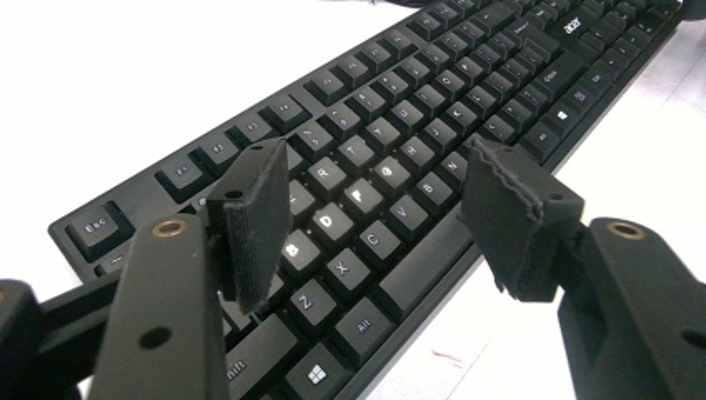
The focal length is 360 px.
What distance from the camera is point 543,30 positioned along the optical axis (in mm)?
242

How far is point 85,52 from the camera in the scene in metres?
0.204

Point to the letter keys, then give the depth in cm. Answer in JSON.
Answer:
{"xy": [430, 97], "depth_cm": 19.6}

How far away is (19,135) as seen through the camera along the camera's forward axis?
176 millimetres

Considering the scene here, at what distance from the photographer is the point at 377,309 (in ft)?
0.460

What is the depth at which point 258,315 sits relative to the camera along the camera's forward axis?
136 mm

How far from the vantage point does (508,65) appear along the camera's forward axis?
214 mm

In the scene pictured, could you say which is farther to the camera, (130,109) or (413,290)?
(130,109)

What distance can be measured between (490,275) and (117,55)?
9.28 inches

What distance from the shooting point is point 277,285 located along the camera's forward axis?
138mm

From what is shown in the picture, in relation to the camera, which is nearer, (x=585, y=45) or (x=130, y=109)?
(x=130, y=109)

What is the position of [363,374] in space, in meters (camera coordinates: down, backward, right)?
(0.063, -0.130, 0.004)

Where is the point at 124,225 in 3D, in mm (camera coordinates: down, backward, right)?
(11, -144, -92)

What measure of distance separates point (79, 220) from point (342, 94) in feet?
0.433

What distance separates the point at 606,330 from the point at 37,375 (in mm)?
98

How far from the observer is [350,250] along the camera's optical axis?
15.0cm

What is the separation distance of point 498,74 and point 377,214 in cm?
11.9

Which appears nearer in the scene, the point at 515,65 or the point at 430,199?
the point at 430,199
